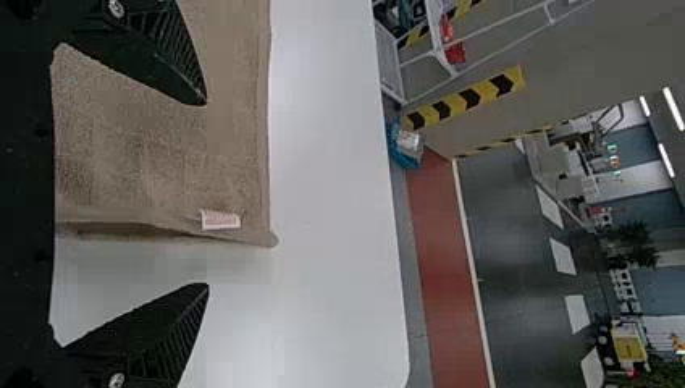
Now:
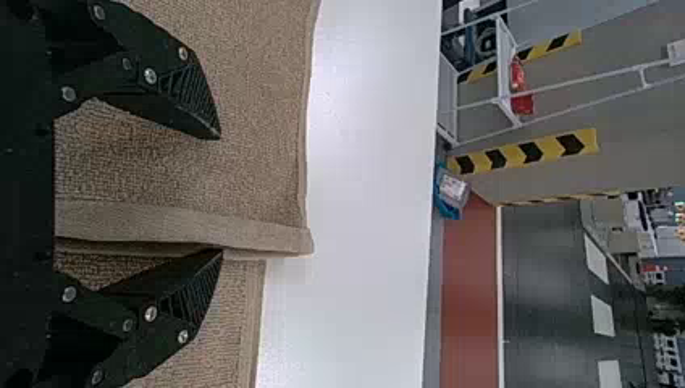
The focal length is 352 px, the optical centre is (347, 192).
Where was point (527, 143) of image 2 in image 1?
[465, 89]
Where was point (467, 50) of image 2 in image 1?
[402, 19]
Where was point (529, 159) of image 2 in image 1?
[469, 104]
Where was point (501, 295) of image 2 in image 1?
[468, 239]
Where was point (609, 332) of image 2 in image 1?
[571, 270]
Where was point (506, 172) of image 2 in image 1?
[452, 120]
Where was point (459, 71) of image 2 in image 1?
[397, 38]
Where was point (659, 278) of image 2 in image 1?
[607, 220]
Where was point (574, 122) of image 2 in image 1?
[501, 63]
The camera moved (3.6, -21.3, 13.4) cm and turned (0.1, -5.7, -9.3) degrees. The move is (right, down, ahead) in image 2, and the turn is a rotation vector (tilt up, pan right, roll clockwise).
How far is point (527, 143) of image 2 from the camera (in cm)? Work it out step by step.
Match in image 1: (465, 89)
Lens distortion: small
With the camera's turn undone = (465, 89) rotated by (-0.1, 5.7, 9.3) degrees = (521, 110)
Disparity in y = 110 - 143 = -33 px
Pixels from centre = 110 - 192 = -82 px
Depth = (focal length * move down - pixels from centre * move ahead) / disparity = (352 * (-21.3) - (-82) * 13.4) / (-33) = (-7497.6 - (-1098.8)) / (-33) = -6398.8 / (-33) = 193.9 cm
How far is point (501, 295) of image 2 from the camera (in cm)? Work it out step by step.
Match in image 1: (468, 239)
Lens distortion: small
With the camera's turn undone = (468, 239) rotated by (-0.1, 5.7, 9.3) degrees = (499, 264)
Disparity in y = 264 - 295 = -31 px
Pixels from centre = 264 - 192 = 72 px
Depth = (focal length * move down - pixels from centre * move ahead) / disparity = (352 * (-21.3) - 72 * 13.4) / (-31) = (-7497.6 - 964.8) / (-31) = -8462.4 / (-31) = 273.0 cm
